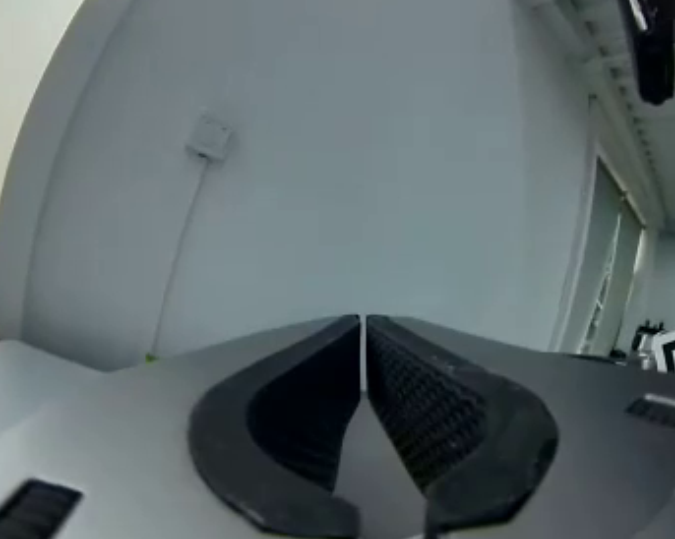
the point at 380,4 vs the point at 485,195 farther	the point at 485,195
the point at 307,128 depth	62 centimetres
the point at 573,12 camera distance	85 centimetres
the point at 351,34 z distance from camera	58 centimetres
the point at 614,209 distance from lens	236 centimetres
